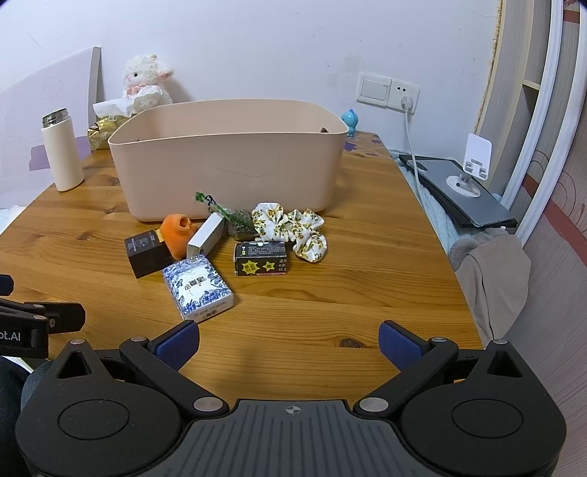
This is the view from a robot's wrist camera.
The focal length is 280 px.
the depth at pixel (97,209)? about 14.1 inches
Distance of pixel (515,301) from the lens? about 17.8 inches
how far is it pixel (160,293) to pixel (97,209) about 8.9 inches
